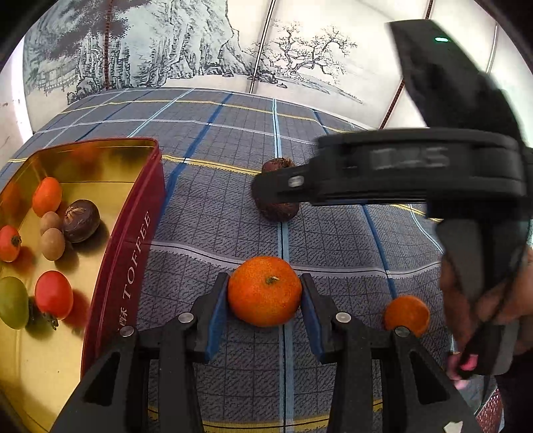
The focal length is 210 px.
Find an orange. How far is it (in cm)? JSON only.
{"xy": [263, 287], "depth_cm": 9.7}
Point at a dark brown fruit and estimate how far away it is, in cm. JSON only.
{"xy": [282, 212], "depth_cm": 15.9}
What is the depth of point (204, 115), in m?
0.293
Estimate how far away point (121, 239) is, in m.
0.084
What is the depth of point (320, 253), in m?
0.161
